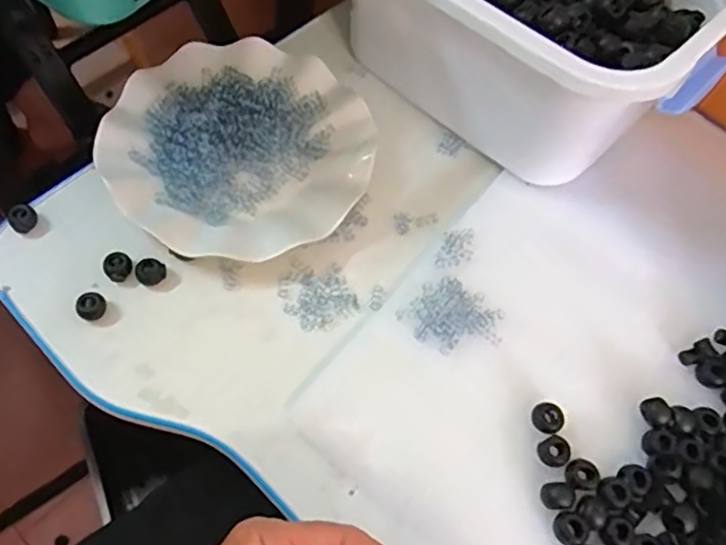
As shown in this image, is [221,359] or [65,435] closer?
[221,359]

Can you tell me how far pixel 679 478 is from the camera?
14.59 inches

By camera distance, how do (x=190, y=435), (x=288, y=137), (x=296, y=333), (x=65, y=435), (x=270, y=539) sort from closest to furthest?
(x=270, y=539), (x=190, y=435), (x=296, y=333), (x=288, y=137), (x=65, y=435)

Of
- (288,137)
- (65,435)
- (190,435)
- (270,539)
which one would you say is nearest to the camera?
(270,539)

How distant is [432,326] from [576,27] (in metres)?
0.198

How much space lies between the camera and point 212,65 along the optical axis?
1.538 ft

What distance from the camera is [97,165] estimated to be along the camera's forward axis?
0.416 m

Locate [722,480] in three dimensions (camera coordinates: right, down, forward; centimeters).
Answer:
(19.8, 11.5, 36.7)

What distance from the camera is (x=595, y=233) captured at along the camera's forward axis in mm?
451

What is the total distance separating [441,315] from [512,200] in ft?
0.364

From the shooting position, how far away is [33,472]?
3.137 feet

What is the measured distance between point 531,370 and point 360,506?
13.2 cm

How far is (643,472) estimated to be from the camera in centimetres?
36.7

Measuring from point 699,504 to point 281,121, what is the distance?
35.4 cm

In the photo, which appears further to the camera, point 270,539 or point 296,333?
point 296,333

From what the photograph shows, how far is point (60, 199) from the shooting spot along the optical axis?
41.9 centimetres

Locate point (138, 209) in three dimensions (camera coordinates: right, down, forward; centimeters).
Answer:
(-15.0, -4.2, 41.2)

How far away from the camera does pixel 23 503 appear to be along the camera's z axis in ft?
2.984

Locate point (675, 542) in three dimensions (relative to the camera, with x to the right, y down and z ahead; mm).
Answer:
(166, 145, 353)

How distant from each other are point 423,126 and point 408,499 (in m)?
0.280

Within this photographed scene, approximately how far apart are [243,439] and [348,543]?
11.3 centimetres

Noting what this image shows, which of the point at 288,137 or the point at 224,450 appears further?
the point at 288,137

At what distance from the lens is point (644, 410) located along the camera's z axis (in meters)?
0.387
